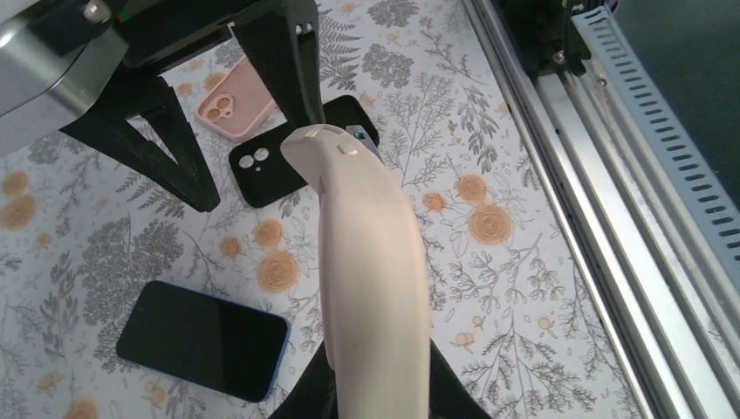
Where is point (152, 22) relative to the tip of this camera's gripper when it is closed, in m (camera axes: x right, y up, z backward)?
(-0.084, 0.104, -0.046)

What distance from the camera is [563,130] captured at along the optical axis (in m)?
0.382

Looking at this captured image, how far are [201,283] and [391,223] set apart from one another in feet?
1.115

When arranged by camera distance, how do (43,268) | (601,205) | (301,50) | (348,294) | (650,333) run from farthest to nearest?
1. (43,268)
2. (601,205)
3. (650,333)
4. (301,50)
5. (348,294)

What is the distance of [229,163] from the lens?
1.332 feet

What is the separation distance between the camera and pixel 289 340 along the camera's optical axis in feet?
1.076

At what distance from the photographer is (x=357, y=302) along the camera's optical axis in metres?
0.063

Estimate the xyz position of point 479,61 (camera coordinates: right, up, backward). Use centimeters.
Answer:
(12.4, 16.8, -43.1)

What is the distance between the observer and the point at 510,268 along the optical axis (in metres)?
0.336

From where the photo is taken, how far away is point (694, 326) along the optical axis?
0.992 ft

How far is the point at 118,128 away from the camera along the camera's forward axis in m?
0.169

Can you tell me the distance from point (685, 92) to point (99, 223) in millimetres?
622

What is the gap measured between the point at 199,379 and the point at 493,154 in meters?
0.340

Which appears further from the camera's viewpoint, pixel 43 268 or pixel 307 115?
pixel 43 268

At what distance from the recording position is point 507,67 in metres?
0.426

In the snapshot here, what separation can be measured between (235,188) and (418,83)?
0.759 feet

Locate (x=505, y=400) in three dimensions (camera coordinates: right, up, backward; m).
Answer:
(0.106, -0.151, -0.295)

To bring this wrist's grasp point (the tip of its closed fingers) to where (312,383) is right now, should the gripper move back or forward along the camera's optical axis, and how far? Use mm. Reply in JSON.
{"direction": "back", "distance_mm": 32}

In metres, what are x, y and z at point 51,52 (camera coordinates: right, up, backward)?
(-0.080, 0.039, -0.094)

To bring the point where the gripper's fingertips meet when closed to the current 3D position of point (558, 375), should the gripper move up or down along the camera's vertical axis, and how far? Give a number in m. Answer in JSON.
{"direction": "down", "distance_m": 0.099}

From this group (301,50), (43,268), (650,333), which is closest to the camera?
(301,50)

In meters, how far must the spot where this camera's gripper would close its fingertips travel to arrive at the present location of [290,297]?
0.264

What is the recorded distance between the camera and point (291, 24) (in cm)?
14.6

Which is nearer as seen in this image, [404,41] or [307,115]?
[307,115]

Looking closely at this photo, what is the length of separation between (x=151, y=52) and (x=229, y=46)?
0.370 m

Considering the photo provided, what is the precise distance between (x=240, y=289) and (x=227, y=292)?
0.50 inches

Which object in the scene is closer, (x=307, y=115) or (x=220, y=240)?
(x=307, y=115)
